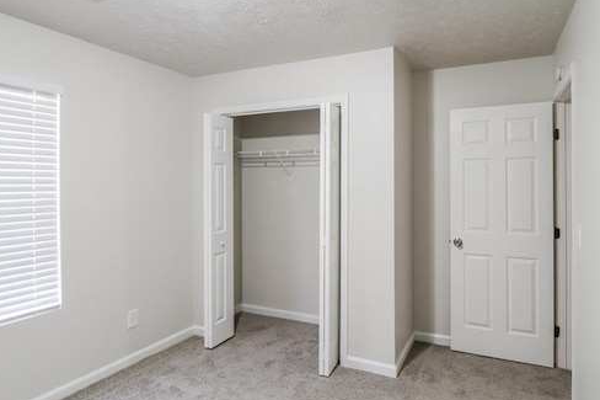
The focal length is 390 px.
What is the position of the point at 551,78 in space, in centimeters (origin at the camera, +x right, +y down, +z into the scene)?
(201, -97, 296)

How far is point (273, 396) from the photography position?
2606mm

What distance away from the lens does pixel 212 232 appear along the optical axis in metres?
3.38

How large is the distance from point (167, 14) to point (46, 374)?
2415 millimetres

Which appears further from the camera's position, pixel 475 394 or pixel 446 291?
pixel 446 291

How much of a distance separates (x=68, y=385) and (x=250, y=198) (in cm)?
229

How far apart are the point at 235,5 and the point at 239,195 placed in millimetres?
2411

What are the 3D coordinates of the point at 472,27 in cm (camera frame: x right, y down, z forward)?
(112, -111, 243)

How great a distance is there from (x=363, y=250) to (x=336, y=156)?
75 centimetres

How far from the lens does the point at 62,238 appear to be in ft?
8.98

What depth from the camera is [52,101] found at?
2.69 m

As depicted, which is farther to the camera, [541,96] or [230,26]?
[541,96]

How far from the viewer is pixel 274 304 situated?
13.9 ft

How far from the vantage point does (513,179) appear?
297 cm

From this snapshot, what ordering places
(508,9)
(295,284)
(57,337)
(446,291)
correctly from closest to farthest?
(508,9), (57,337), (446,291), (295,284)

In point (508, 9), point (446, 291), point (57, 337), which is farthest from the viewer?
point (446, 291)

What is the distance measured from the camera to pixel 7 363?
247 centimetres

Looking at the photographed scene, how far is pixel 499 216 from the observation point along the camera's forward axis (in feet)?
9.96

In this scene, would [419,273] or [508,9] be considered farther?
[419,273]

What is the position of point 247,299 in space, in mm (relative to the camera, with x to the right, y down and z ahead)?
(-576, 1121, 4422)

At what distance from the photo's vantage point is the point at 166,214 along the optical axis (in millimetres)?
3510

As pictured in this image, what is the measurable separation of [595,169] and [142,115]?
3118mm

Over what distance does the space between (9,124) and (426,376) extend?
3236 millimetres
